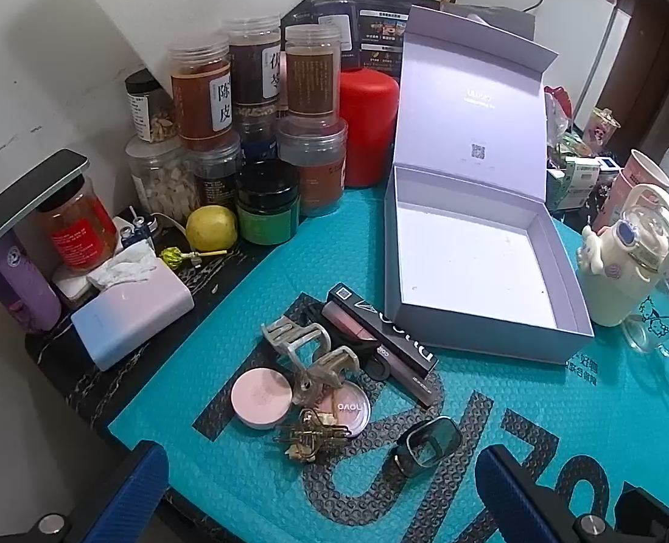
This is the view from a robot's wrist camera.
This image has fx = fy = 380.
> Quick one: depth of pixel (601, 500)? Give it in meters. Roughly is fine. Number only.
0.26
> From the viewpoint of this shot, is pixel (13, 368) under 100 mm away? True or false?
False
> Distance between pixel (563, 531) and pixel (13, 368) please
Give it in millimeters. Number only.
526
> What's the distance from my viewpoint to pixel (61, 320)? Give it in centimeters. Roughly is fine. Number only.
34
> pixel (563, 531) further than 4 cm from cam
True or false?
True
